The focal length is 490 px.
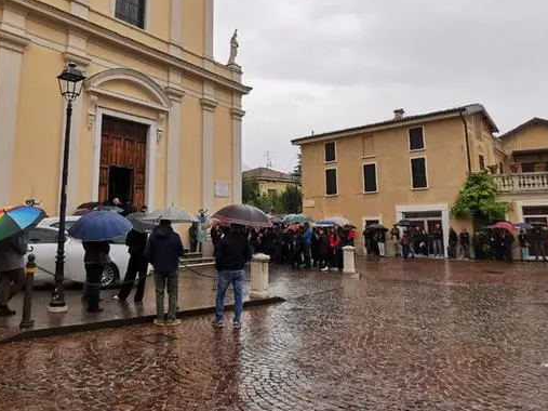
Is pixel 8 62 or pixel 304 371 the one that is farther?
pixel 8 62

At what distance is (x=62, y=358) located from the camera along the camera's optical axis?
6.08 m

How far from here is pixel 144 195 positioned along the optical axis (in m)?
17.7

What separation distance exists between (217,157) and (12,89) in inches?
359

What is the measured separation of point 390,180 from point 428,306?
70.5 ft

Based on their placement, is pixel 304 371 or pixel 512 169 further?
pixel 512 169

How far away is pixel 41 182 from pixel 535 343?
1299 centimetres

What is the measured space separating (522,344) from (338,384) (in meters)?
3.59

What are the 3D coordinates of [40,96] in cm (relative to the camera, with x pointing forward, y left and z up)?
(1442, 723, 336)

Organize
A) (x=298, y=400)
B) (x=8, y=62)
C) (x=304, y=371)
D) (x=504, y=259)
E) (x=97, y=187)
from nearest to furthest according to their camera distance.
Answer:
(x=298, y=400) < (x=304, y=371) < (x=8, y=62) < (x=97, y=187) < (x=504, y=259)

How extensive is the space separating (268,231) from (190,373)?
1813cm

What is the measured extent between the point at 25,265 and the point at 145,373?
3.75m

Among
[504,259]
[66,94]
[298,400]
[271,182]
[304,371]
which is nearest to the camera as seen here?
[298,400]

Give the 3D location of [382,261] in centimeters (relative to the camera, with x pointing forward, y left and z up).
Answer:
(2562, -540, -268)

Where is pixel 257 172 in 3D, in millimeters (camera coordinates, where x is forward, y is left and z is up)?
(70173, 2458, 4956)

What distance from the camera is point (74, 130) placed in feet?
48.8

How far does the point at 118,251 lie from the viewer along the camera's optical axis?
11.3 m

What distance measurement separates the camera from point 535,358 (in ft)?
22.4

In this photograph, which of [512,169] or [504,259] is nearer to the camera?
[504,259]

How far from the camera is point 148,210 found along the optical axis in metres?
17.6

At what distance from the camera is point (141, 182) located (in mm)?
17710

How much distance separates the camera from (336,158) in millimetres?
34236

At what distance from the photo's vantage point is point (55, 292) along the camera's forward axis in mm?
8613
